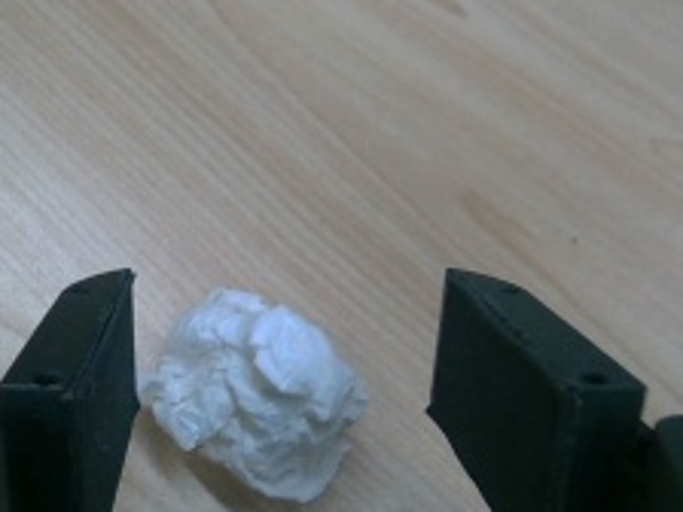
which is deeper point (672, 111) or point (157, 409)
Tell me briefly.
Looks like point (672, 111).
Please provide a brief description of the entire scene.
A crumpled, white, paper-like ball rests on a light surface with a wood-grain pattern. Two dark gripper jaws are visible in the lower part of the view, one on either side of the ball.
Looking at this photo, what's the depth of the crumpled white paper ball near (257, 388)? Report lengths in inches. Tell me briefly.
Looks like 4.5 inches.
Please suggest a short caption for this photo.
Crumpled white ball between gripper jaws
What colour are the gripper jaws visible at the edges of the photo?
Black
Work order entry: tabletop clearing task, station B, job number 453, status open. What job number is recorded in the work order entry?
453
